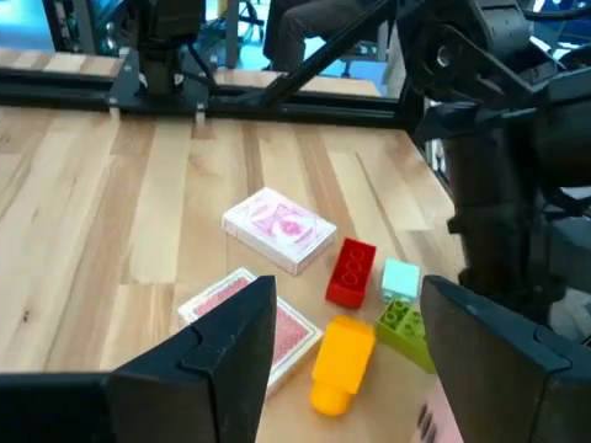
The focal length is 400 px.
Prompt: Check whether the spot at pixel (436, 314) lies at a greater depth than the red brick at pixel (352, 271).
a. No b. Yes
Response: a. No

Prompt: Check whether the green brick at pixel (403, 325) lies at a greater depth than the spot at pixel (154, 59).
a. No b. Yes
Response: a. No

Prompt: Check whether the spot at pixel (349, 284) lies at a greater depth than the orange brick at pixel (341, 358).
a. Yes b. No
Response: a. Yes

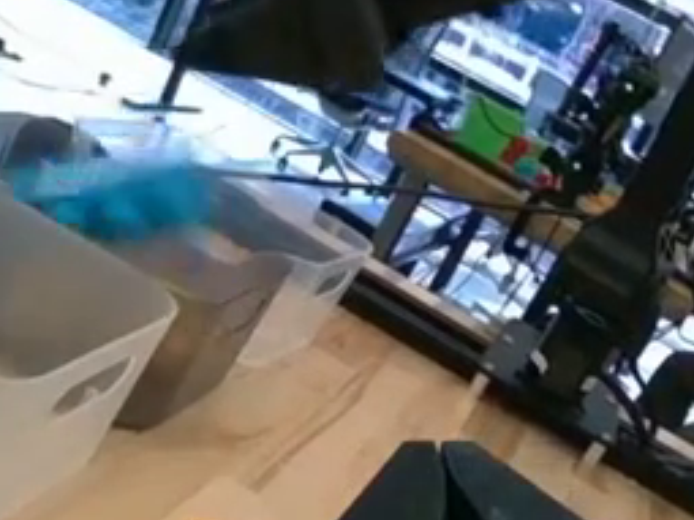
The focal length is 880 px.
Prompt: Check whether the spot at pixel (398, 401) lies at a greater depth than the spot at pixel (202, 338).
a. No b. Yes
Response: b. Yes

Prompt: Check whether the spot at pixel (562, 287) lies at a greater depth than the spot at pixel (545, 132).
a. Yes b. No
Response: b. No

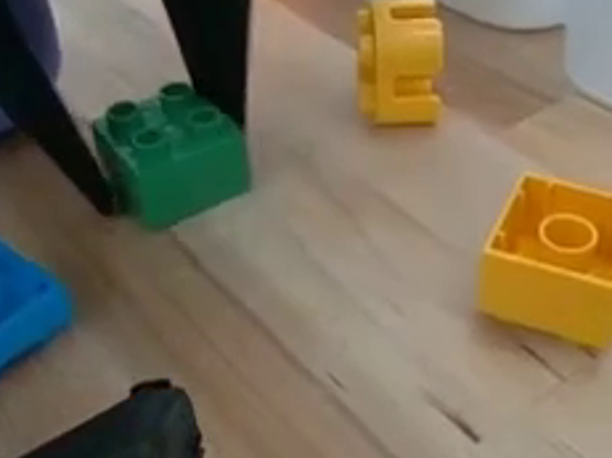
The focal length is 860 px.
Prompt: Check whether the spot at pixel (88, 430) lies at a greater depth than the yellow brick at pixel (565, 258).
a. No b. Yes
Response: a. No

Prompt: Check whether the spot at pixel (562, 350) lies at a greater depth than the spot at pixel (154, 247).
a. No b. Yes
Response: a. No

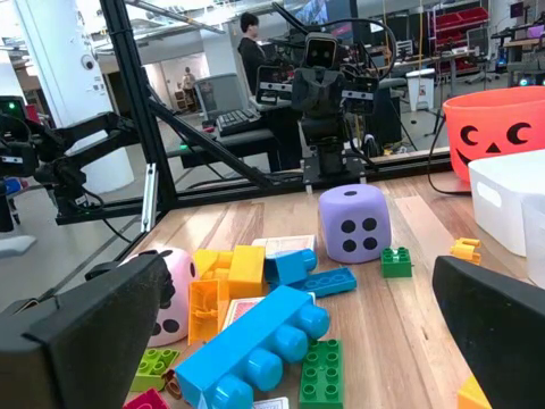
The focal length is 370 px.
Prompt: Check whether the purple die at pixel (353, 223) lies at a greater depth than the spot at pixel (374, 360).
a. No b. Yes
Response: b. Yes

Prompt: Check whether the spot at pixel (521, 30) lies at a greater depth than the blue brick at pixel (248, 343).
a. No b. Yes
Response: b. Yes

